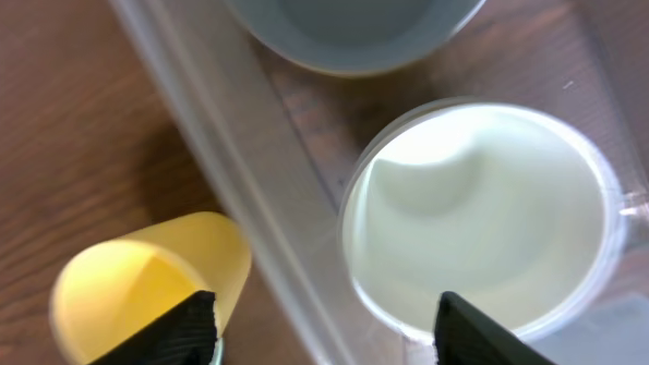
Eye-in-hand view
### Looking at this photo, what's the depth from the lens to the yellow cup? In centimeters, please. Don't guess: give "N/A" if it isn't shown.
approximately 18.7 centimetres

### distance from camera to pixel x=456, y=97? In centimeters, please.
approximately 20.0 centimetres

